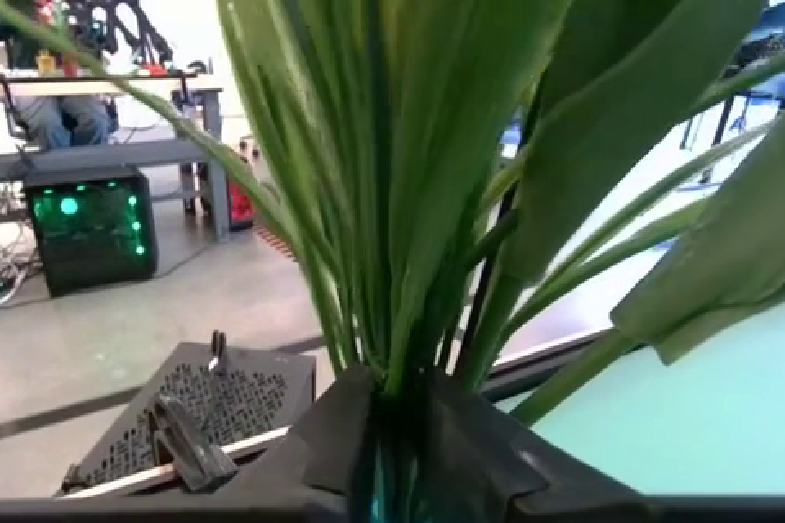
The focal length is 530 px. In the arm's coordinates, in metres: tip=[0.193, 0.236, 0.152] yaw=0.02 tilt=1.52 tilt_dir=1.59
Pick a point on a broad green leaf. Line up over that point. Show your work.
Broad green leaf: at (776, 234)
Going straight down, the gripper lands at: (392, 391)
Error right in the image ≈ 0.074 m
Error up in the image ≈ 0.008 m
Image right, in the arm's axes = (cos(yaw), sin(yaw)) = (cos(0.02), sin(0.02)) = (1.000, 0.020)
Image up, in the arm's axes = (-sin(yaw), cos(yaw)) = (-0.020, 1.000)
Move = error right · image right + error up · image up = 0.074 · (1.000, 0.020) + 0.008 · (-0.020, 1.000) = (0.074, 0.009) m
Goal = tip + move = (0.193, 0.236) + (0.074, 0.009) = (0.267, 0.245) m
Length of the move = √(0.074² + 0.009²) = 0.075 m
Lined up to begin with (within 0.02 m)? 0.075 ≥ 0.02, so no
